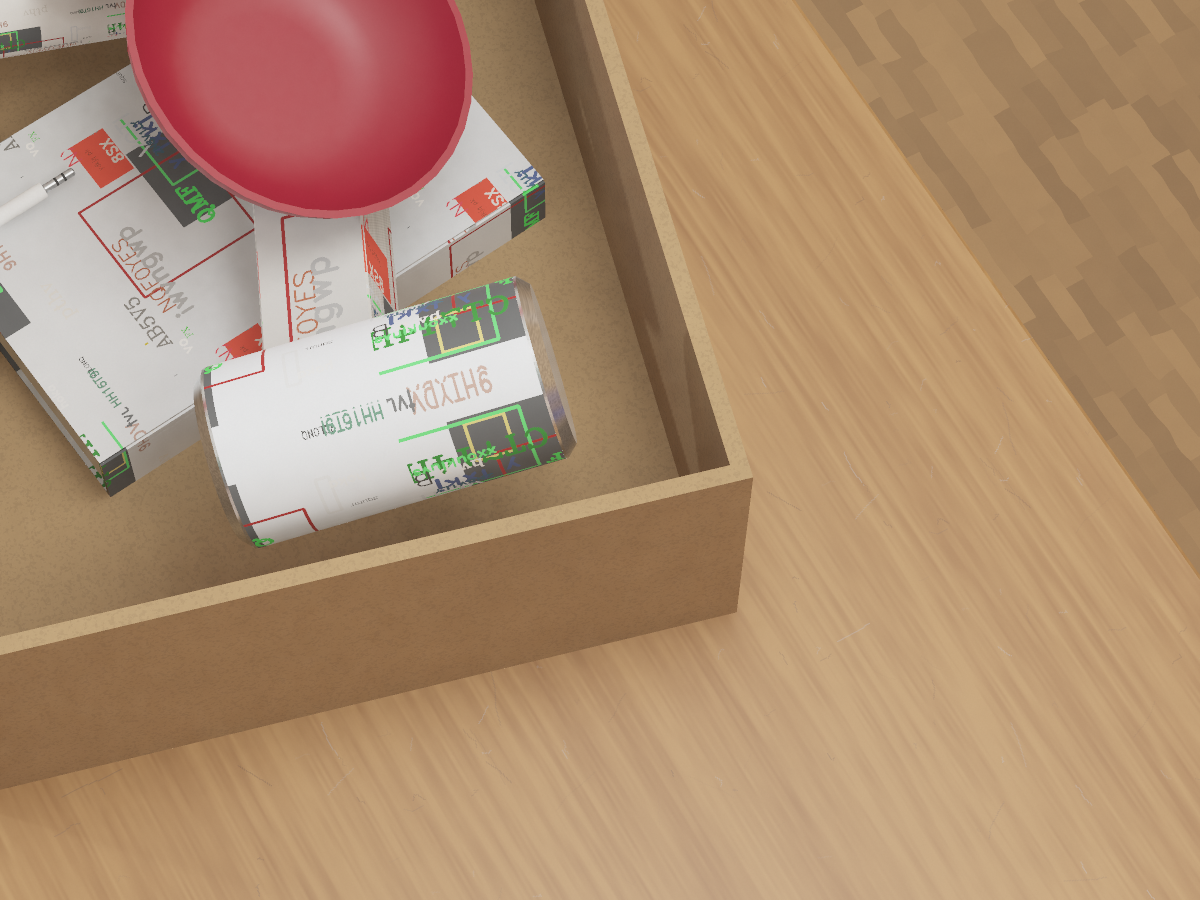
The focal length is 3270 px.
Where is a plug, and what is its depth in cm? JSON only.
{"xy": [31, 197], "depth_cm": 127.6}
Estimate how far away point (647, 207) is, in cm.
118.9
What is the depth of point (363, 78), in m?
1.248
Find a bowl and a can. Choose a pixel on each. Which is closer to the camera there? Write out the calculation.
Bowl: at (306, 95), depth ≈ 123.6 cm
Can: at (383, 413), depth ≈ 111.2 cm
Depths: 111.2 < 123.6
Answer: can
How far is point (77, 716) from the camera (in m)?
1.169
